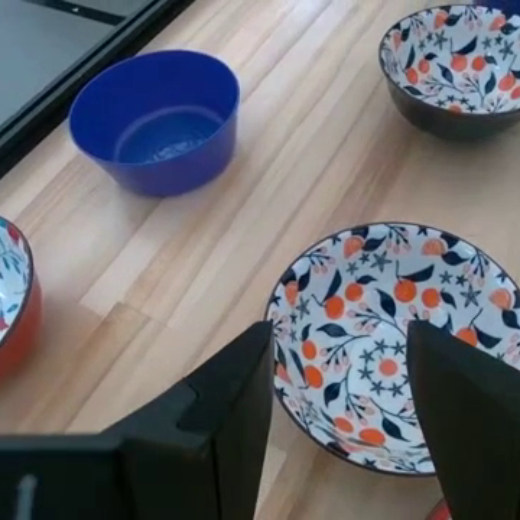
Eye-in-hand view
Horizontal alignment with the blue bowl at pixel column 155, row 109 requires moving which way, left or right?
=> left
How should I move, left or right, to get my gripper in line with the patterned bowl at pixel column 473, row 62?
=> right
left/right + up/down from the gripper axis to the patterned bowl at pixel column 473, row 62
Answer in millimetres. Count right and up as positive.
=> (119, 79)
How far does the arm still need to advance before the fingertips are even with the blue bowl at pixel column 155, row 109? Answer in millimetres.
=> 297
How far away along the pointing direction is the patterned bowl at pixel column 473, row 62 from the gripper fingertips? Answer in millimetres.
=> 288
